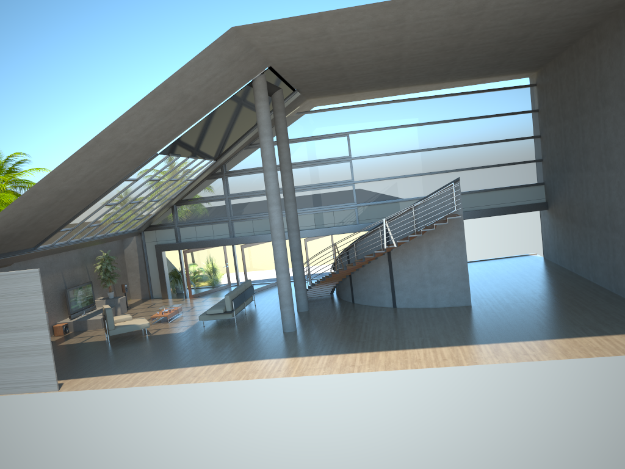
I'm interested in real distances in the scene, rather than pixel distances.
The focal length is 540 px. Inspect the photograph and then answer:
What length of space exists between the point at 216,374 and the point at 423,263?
22.3 ft

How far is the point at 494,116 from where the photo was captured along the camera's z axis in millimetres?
20313

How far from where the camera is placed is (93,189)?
14.2 meters

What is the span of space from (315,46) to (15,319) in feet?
30.2

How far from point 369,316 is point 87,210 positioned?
8.58m

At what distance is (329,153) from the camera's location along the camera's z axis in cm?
2048

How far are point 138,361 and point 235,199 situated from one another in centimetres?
896

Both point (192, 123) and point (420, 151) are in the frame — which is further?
point (420, 151)

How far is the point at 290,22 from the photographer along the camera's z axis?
10772 mm

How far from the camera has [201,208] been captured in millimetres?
21663

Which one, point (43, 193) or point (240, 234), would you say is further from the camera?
point (240, 234)

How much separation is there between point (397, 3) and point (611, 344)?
7.98 meters

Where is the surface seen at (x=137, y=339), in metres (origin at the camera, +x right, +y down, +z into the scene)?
(-5.19, 3.10, 16.01)

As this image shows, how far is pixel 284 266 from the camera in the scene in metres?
14.6

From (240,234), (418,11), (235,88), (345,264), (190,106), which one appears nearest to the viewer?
(418,11)

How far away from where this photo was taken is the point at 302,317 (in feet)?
53.6

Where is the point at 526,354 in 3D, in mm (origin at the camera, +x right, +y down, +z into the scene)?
(4295, 2408, 10867)

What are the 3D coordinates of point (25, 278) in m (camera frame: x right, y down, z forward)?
(-6.28, 0.96, 11.86)

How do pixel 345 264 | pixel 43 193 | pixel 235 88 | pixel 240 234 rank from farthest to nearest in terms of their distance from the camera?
pixel 240 234, pixel 345 264, pixel 235 88, pixel 43 193

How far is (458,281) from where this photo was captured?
15.3 meters

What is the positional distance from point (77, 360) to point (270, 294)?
308 inches

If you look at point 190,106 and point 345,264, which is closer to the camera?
point 190,106

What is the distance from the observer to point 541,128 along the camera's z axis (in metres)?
20.2
